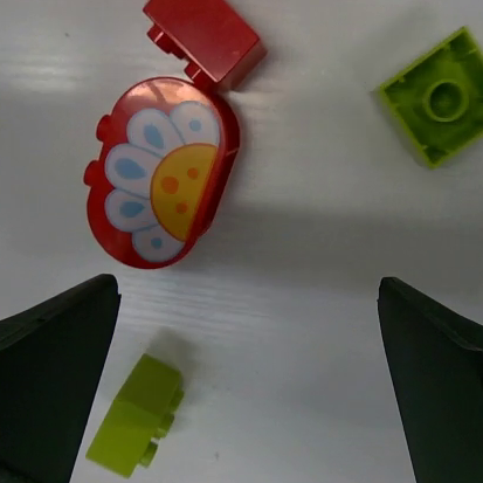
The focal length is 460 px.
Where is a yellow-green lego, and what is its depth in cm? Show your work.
Location: (145, 404)
Edges: (112, 403), (168, 433)
Size in the image = sqrt((168 - 112)**2 + (433 - 403)**2) = 64 px
True size ~ 2.4 cm
Depth = focal length * true size / size in the image = 460 * 2.4 / 64 = 17.2 cm
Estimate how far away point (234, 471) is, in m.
0.206
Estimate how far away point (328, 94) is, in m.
0.165
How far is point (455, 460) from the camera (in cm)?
8.9
